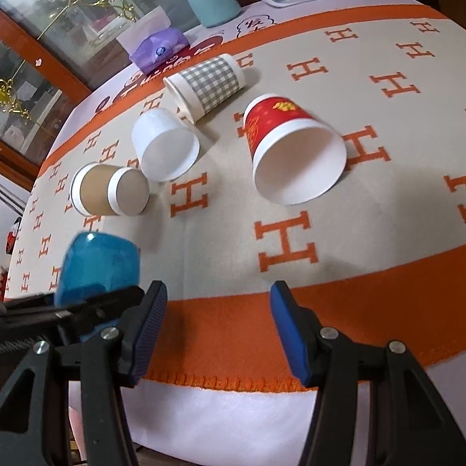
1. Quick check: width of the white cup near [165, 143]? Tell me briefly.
Close to 63 mm.
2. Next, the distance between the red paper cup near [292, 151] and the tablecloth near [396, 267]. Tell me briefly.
Best guess: 111 mm.
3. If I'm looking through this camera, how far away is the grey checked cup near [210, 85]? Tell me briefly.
That's 252 mm.
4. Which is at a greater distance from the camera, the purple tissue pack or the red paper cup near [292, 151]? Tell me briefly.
I think the purple tissue pack.
